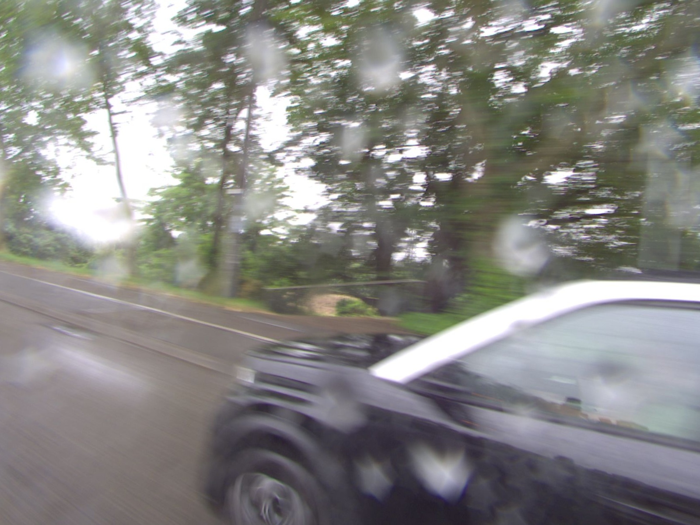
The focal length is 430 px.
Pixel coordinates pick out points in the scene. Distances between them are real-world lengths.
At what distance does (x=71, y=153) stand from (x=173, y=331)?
20.3 metres

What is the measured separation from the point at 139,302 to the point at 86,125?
13.7m

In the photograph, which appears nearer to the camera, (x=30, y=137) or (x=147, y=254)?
(x=30, y=137)

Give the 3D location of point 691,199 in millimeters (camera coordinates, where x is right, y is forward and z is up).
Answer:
(7417, 9122, 1322)

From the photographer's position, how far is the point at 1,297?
10.3m

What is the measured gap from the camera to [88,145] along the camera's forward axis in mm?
22867

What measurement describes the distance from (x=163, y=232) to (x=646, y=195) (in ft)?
119

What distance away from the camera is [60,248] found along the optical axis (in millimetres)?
40336

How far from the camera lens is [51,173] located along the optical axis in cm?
2061

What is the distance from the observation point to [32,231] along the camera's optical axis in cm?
4292

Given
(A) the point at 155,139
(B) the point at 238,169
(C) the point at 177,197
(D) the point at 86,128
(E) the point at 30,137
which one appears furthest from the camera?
(C) the point at 177,197

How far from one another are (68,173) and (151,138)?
998 centimetres

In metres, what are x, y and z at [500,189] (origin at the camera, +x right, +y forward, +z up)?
(2.90, 8.23, 1.35)

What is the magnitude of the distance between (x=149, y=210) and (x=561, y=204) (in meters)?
34.4

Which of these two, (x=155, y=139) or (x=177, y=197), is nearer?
(x=155, y=139)

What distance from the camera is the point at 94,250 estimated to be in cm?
5669

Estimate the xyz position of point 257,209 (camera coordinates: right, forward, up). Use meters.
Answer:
(-7.68, 36.84, 4.28)

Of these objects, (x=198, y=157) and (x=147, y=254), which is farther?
(x=147, y=254)

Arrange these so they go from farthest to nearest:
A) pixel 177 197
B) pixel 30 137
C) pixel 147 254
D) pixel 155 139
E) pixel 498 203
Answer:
pixel 177 197 → pixel 147 254 → pixel 30 137 → pixel 155 139 → pixel 498 203

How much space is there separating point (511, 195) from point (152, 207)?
3444 centimetres

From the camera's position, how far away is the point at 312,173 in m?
12.9

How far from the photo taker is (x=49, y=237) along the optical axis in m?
39.3

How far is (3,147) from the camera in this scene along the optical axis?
67.2ft
